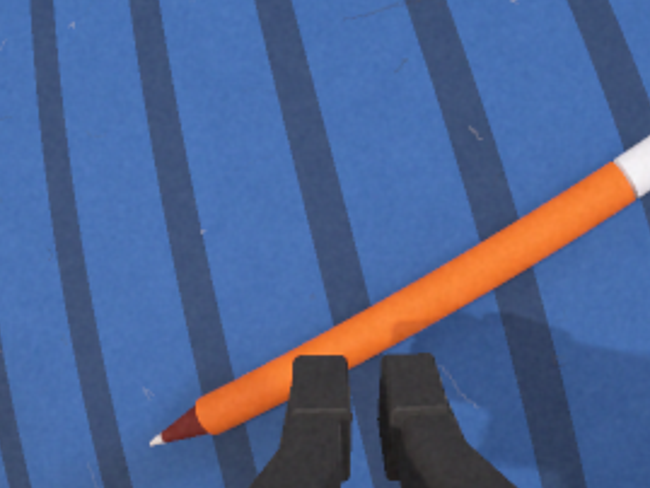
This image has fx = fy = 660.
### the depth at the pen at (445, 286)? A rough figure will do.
0.14 metres

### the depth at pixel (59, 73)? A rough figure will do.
0.19 metres

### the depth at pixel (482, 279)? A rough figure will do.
0.14 metres

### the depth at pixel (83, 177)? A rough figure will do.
0.18 metres

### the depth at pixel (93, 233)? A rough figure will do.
0.18 metres

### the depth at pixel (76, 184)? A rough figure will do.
0.18 metres

